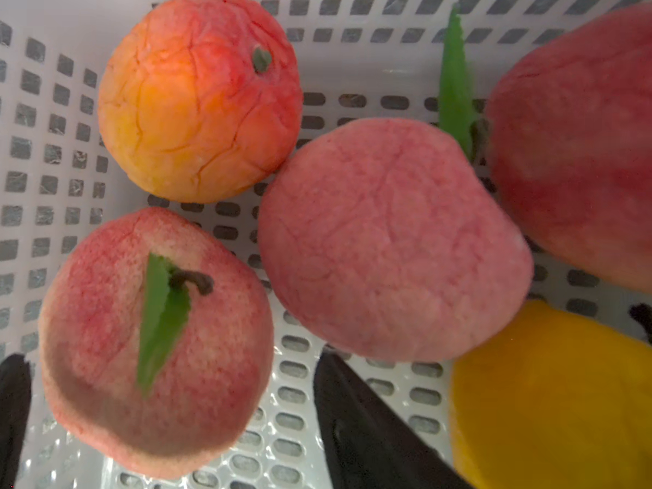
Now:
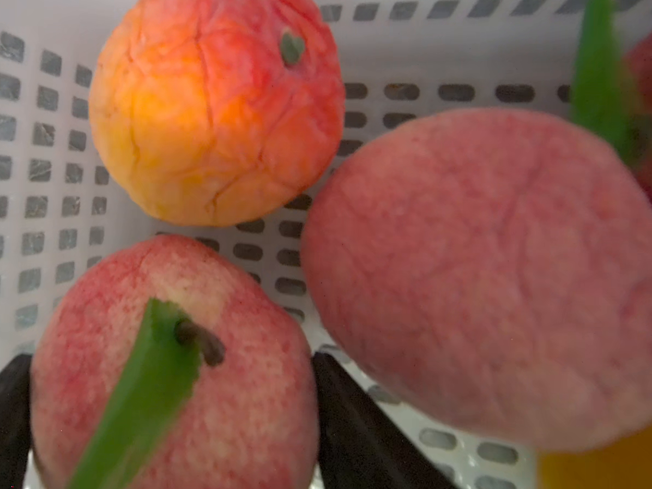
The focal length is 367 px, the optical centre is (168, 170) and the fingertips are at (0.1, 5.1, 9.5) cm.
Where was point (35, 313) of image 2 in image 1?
[44, 275]
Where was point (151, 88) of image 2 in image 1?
[154, 83]
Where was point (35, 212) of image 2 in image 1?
[48, 189]
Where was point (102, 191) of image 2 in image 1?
[101, 177]
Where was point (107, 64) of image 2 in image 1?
[117, 64]
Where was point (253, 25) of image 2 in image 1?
[232, 40]
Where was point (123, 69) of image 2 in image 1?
[132, 68]
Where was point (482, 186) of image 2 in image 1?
[365, 167]
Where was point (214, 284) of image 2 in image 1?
[192, 243]
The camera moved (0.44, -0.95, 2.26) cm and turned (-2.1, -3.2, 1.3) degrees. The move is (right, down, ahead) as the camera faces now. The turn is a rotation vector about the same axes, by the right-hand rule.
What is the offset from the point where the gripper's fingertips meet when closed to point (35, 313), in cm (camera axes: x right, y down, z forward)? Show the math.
Match in image 1: (44, 275)
Lens distortion: small
With the camera's turn undone = (44, 275) rotated by (2.1, 3.2, -1.3) degrees = (70, 261)
Shift in y = 261 - 313 = -52 px
Pixels from centre = 261 - 170 = 91 px
Depth = (focal length * move down - pixels from centre * move ahead) / shift = (367 * (-0.95) - 91 * 2.26) / (-52) = (-348.65 - 205.66) / (-52) = -554.31 / (-52) = 10.7 cm
Right of the camera: about -3.9 cm
Down from the camera: about 3.9 cm
Offset = (right, down, depth) - fingertips = (-3.9, 3.9, 10.7) - (0.1, 5.1, 9.5) = (-4.0, -1.2, 1.2) cm
Between the fingers? no
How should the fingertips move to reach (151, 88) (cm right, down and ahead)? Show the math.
Match in image 1: (154, 83)
Lens distortion: small
With the camera's turn undone = (154, 83) rotated by (2.1, 3.2, -1.3) degrees = (172, 69)
Shift in x = 172 - 151 = 21 px
Pixels from centre = 172 - 168 = 4 px
Depth = (focal length * move right - pixels from centre * move ahead) / shift = (367 * 0.44 - 4 * 2.26) / 21 = (161.48 - 9.04) / 21 = 152.44 / 21 = 7.3 cm
Right of the camera = (x - centre x) * depth / focal length = (151 - 168) * 7.3 / 367 = -0.3 cm
Down from the camera = (y - centre y) * depth / focal length = (88 - 170) * 7.3 / 367 = -1.6 cm
Offset = (right, down, depth) - fingertips = (-0.3, -1.6, 7.3) - (0.1, 5.1, 9.5) = (-0.4, -6.7, -2.2) cm
Between the fingers? no
